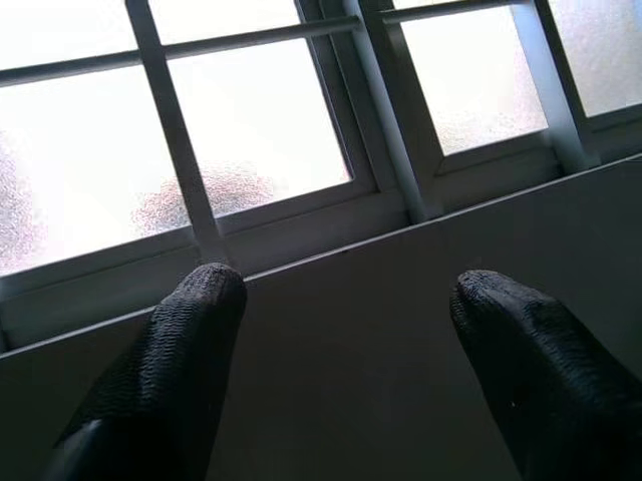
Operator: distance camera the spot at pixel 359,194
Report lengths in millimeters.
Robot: 398 mm
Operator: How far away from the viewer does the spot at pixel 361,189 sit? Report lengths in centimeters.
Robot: 40.0 cm
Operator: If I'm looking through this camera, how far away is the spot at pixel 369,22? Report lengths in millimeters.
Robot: 405 mm
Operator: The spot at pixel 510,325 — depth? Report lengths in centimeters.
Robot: 7.5 cm
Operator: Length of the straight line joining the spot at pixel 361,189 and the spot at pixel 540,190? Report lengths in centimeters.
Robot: 15.5 cm
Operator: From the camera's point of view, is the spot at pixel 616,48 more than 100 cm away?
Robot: no
